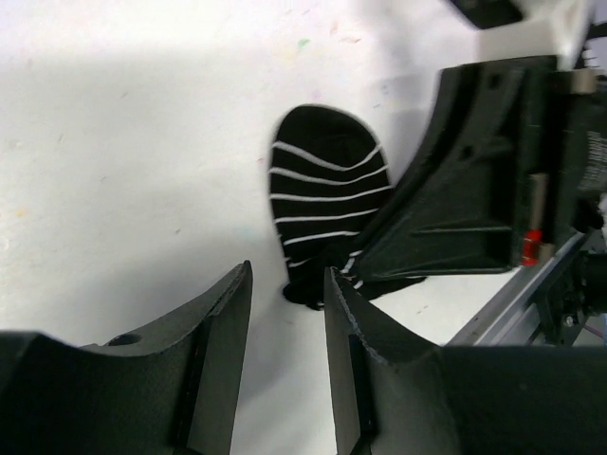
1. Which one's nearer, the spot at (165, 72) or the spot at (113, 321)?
spot at (113, 321)
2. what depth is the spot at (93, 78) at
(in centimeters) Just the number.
14.6
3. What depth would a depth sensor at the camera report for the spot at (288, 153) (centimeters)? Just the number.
19.6
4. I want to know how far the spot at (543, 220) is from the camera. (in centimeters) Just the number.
18.1
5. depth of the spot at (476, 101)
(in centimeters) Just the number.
17.4
